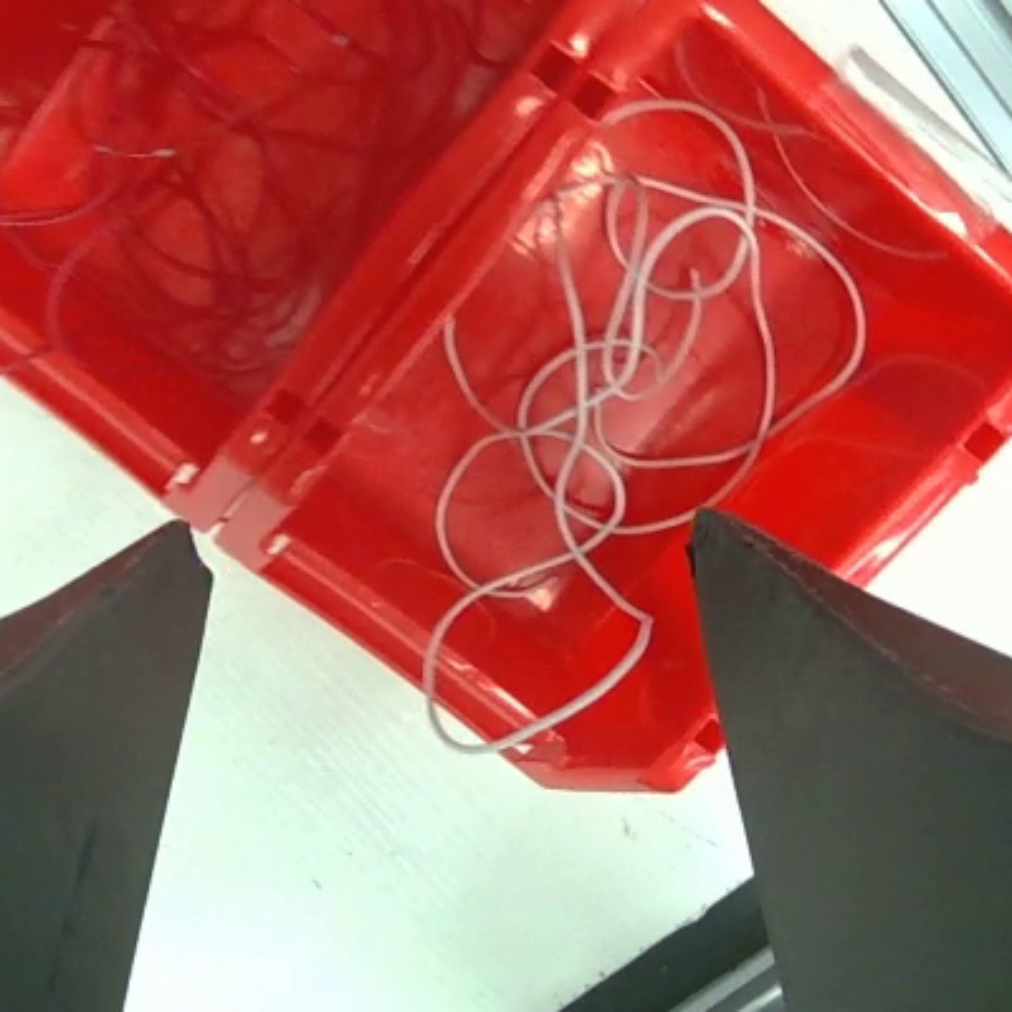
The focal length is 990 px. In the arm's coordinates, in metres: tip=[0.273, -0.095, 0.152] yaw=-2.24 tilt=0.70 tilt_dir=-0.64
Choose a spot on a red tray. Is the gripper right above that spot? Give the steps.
Red tray: pixel (977, 330)
Going straight down, the gripper lands at: (466, 392)
Offset right in the image ≈ 0.117 m
Offset up in the image ≈ 0.023 m
Image right, in the arm's axes = (cos(yaw), sin(yaw)) = (cos(-2.24), sin(-2.24)) = (-0.620, -0.784)
Image up, in the arm's axes = (-sin(yaw), cos(yaw)) = (0.784, -0.620)
Move = offset right * image right + offset up * image up = 0.117 * (-0.620, -0.784) + 0.023 * (0.784, -0.620) = (-0.055, -0.106) m
New position = tip + move = (0.273, -0.095) + (-0.055, -0.106) = (0.218, -0.201) m
Distance to move = sqrt((-0.055)^2 + (-0.106)^2) = 0.119 m
Lined up (within 0.02 m)? 0.119 >= 0.02, so no
